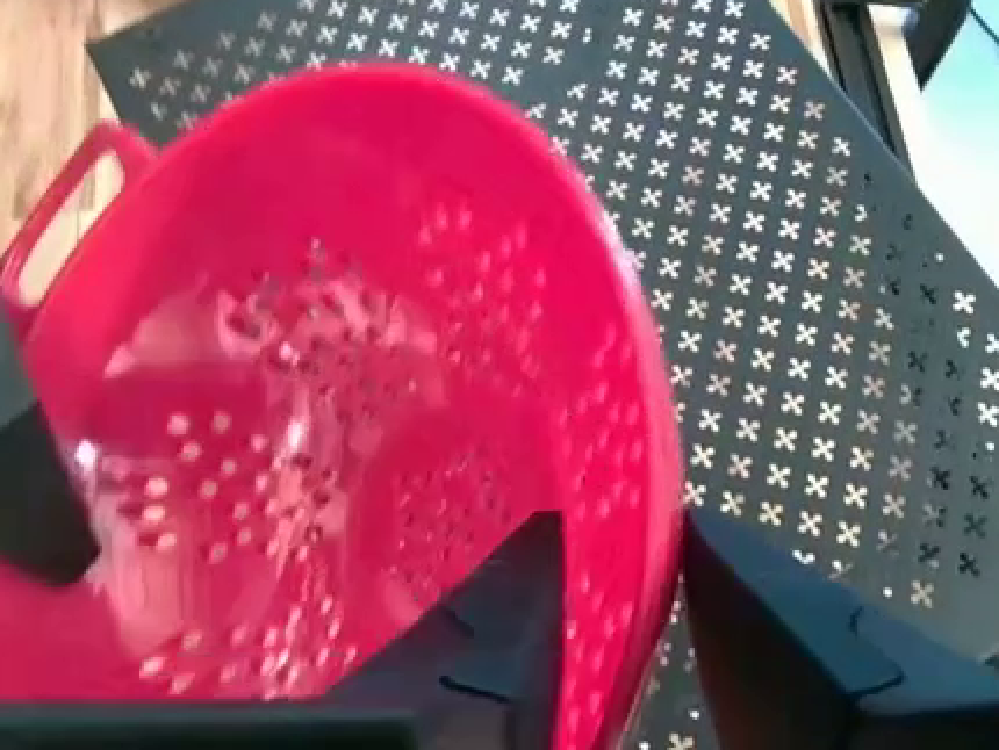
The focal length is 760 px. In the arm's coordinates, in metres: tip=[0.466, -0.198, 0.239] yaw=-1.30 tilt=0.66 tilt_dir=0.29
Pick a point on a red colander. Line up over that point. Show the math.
Red colander: at (340, 333)
Spot straight below the gripper: (637, 536)
Offset right in the image ≈ -0.061 m
Offset up in the image ≈ 0.051 m
Image right, in the arm's axes = (cos(yaw), sin(yaw)) = (cos(-1.30), sin(-1.30)) = (0.267, -0.964)
Image up, in the arm's axes = (-sin(yaw), cos(yaw)) = (0.964, 0.267)
Move = offset right × image right + offset up × image up = -0.061 × (0.267, -0.964) + 0.051 × (0.964, 0.267) = (0.033, 0.072) m
Goal = tip + move = (0.466, -0.198) + (0.033, 0.072) = (0.499, -0.126) m
Distance to move = √(0.033² + 0.072²) = 0.079 m
Lined up before moving (within 0.02 m)? 0.079 ≥ 0.02, so no
